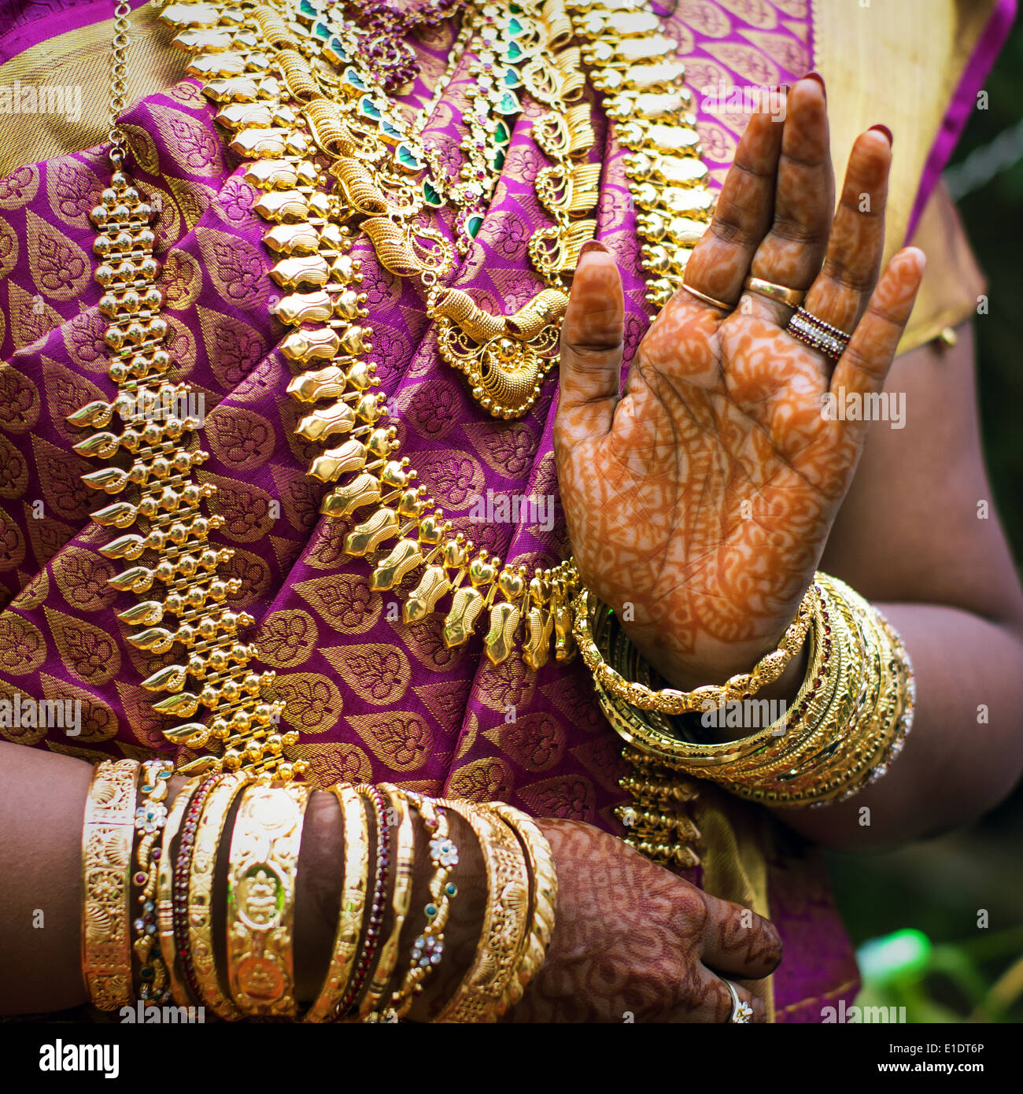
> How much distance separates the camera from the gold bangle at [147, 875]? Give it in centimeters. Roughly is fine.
31 cm
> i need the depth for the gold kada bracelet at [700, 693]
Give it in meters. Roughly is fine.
0.34 m
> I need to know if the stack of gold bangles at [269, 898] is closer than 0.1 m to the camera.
no
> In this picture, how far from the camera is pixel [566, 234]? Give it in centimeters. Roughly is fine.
38 cm
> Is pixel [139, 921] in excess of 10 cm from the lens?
yes
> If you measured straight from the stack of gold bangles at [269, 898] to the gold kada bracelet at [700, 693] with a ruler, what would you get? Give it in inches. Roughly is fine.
5 in
